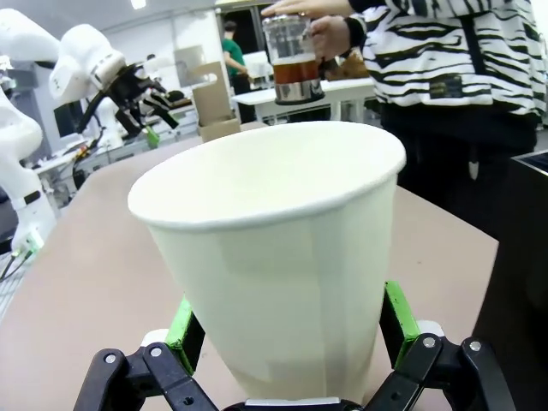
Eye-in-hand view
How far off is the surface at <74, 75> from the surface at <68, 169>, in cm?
198.1
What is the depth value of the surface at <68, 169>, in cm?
208.2
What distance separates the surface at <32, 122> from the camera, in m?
0.693
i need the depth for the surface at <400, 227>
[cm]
33.3
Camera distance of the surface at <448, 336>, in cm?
19.4
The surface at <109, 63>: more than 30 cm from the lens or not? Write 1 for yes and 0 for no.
1
